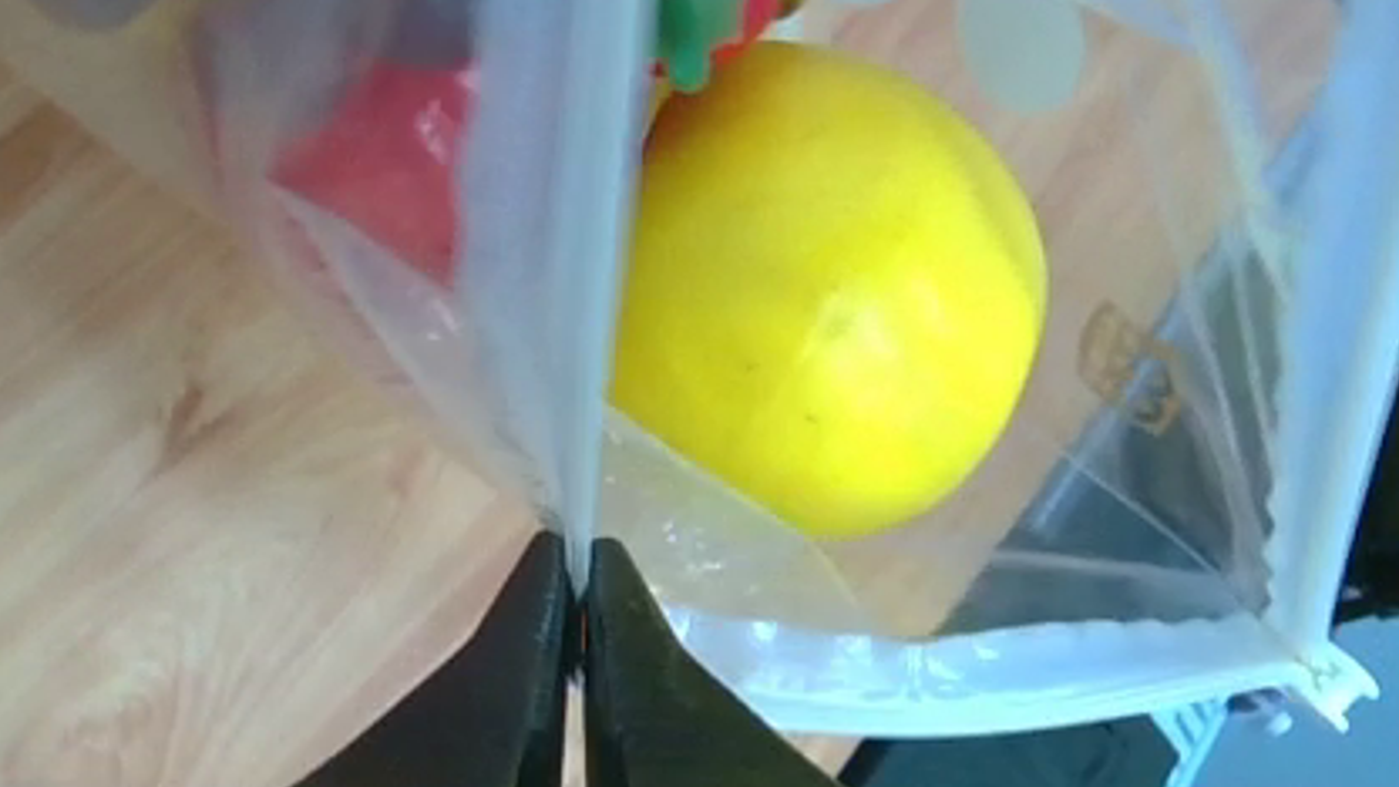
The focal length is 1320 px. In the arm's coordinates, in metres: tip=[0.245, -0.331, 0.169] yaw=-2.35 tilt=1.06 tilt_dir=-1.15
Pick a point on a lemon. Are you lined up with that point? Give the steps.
Lemon: pixel (835, 297)
Going straight down, the gripper lands at: (177, 539)
Offset right in the picture: about 0.048 m
Offset up in the picture: about 0.037 m
Picture right, in the arm's axes = (cos(yaw), sin(yaw)) = (cos(-2.35), sin(-2.35)) = (-0.703, -0.711)
Picture up, in the arm's axes = (-sin(yaw), cos(yaw)) = (0.711, -0.703)
Move = offset right * picture right + offset up * picture up = 0.048 * (-0.703, -0.711) + 0.037 * (0.711, -0.703) = (-0.007, -0.060) m
New position = tip + move = (0.245, -0.331) + (-0.007, -0.060) = (0.238, -0.391) m
Length of the move = sqrt((-0.007)^2 + (-0.060)^2) = 0.060 m
Lined up (within 0.02 m)? 0.060 >= 0.02, so no
